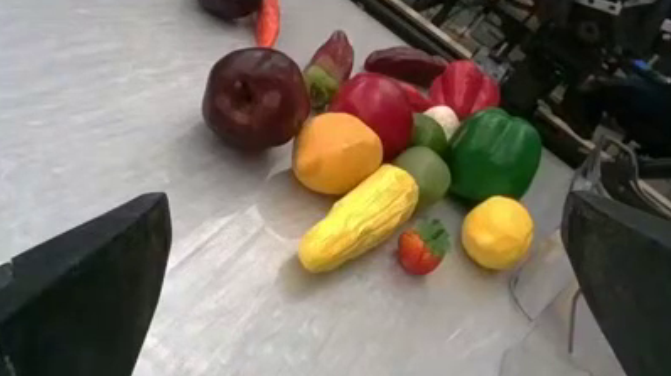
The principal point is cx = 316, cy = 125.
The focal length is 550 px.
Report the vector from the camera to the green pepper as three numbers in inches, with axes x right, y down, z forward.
(5.5, 1.1, 17.1)
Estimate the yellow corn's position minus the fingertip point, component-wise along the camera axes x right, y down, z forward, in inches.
(0.8, 1.4, 8.6)
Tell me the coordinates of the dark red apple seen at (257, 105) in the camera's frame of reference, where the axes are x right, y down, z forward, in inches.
(-1.5, -0.5, 13.2)
